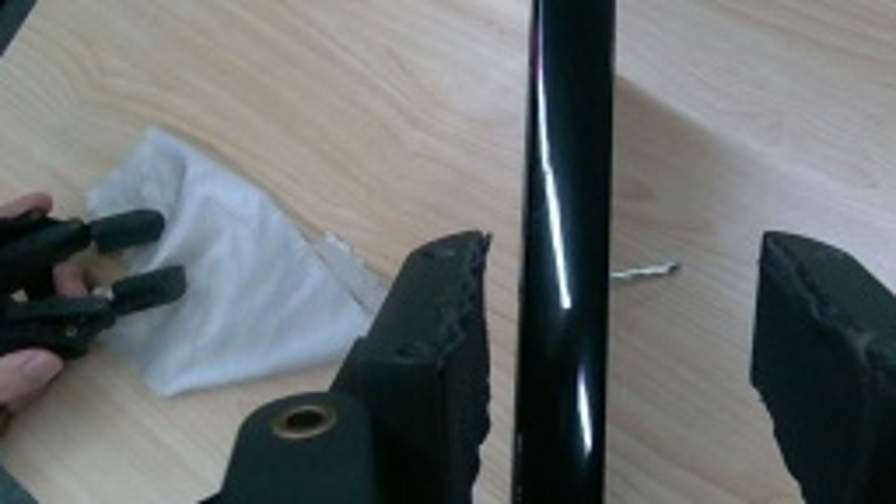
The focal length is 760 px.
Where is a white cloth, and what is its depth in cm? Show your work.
Location: (271, 313)
Endpoints: (147, 381), (268, 201)
Size in pixels = sqrt((268 - 147)^2 + (381 - 201)^2) = 217 px
Real size: about 13.3 cm
Depth = focal length * real size / size in pixels = 760 * 13.3 / 217 = 46.6 cm
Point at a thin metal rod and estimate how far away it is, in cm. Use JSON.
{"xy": [572, 103], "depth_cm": 9.6}
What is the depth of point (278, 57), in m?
0.49
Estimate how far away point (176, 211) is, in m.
0.48
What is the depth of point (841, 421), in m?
0.08
